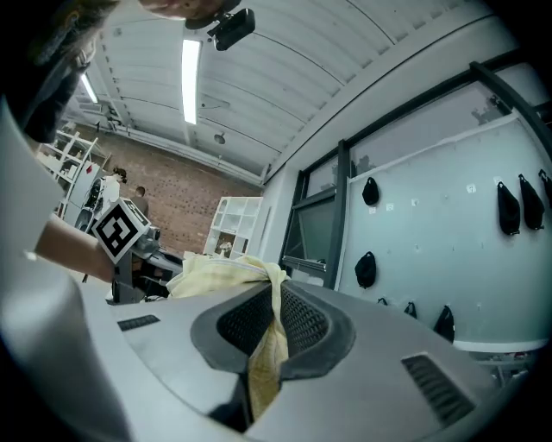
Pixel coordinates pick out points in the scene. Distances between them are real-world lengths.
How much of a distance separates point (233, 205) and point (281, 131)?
148.0 centimetres

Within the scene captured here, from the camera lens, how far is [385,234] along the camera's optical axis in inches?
30.82

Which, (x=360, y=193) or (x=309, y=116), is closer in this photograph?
(x=360, y=193)

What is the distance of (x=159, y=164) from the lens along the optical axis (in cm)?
217.9

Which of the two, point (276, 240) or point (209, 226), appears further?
point (209, 226)

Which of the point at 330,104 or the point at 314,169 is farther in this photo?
the point at 314,169

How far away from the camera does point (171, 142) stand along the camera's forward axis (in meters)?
2.012

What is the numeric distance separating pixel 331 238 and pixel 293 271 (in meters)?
0.945

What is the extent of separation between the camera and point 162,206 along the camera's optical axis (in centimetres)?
214.9

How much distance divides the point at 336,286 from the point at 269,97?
2.226m

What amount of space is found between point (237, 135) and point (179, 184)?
5.167 feet

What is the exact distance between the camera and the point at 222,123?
185.6 centimetres

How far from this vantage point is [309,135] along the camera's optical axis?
1.572 meters

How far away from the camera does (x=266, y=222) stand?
2.090 meters

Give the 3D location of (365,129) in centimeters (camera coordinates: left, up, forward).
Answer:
(-97.4, 96.2, 112.7)

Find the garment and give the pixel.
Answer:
(216, 271)

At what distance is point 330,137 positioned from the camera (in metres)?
1.435

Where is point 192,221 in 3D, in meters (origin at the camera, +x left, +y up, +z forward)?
(1.710, -0.111, 2.381)
